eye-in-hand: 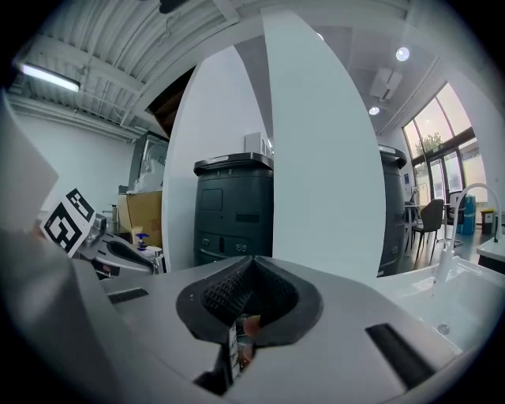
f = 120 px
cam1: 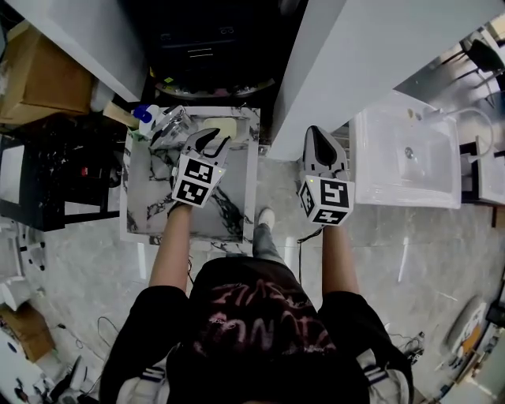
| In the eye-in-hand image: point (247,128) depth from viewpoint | 197.7 centimetres |
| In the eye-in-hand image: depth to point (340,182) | 18.1 centimetres |
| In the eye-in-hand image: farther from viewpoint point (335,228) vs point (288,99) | point (288,99) |
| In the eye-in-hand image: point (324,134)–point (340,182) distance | 9.7 centimetres |
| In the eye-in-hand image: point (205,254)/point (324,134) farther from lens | point (205,254) |
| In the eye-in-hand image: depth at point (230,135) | 146.8 centimetres |
